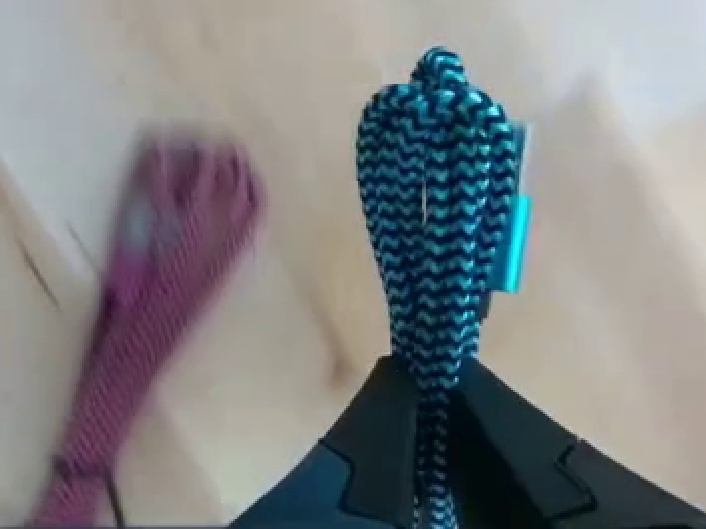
- the spot at pixel column 266, row 11 camera distance: 16 centimetres
- depth reading for the spot at pixel column 21, row 69: 16 centimetres
- the spot at pixel column 300, row 145 depth: 16 centimetres
- d(the spot at pixel column 21, row 69, the spot at pixel column 493, row 11): 11 centimetres
- the spot at pixel column 186, row 359 camera depth: 16 centimetres
- camera range to the spot at pixel column 493, row 11: 16 centimetres
